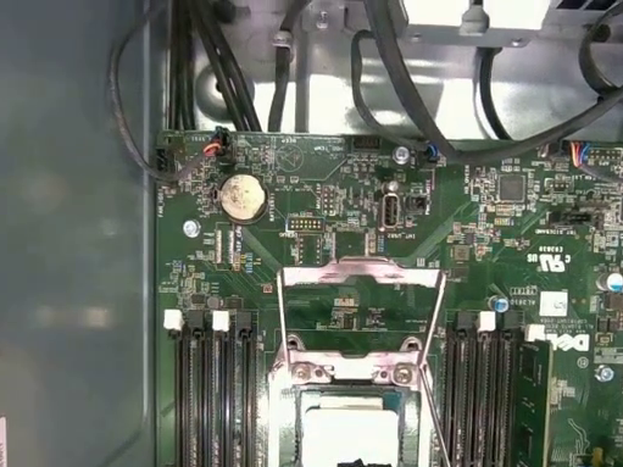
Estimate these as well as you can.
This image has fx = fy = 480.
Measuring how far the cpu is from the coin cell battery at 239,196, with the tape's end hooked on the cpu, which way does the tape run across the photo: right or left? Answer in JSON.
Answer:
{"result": "left"}
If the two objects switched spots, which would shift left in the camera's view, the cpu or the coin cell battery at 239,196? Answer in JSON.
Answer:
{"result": "the cpu"}
